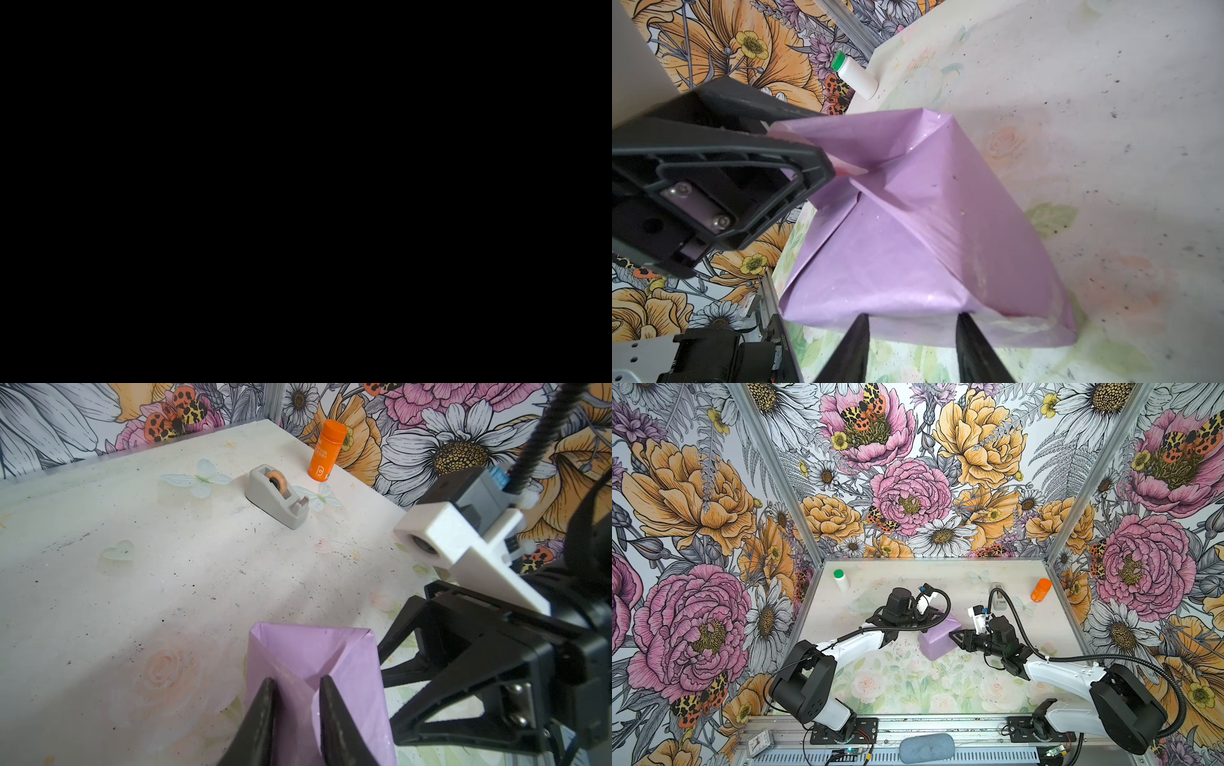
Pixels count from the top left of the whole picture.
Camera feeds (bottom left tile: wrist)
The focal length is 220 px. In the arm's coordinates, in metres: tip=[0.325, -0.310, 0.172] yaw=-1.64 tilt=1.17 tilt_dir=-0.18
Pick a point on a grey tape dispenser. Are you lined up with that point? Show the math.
Grey tape dispenser: at (278, 497)
Where the gripper would land if lowered vertically: (296, 691)
Offset right in the image: about 0.000 m
Offset up in the image: about 0.305 m
Image right, in the arm's axes = (cos(yaw), sin(yaw)) = (cos(-1.64), sin(-1.64)) = (-0.069, -0.998)
Image up, in the arm's axes = (-sin(yaw), cos(yaw)) = (0.998, -0.069)
Move = offset right * image right + offset up * image up = 0.000 * (-0.069, -0.998) + 0.305 * (0.998, -0.069) = (0.304, -0.021) m
Target = tip + move = (0.325, -0.310) + (0.304, -0.021) = (0.629, -0.331) m
Distance to move = sqrt(0.304^2 + (-0.021)^2) = 0.305 m
Lined up (within 0.02 m)? 0.305 >= 0.02, so no
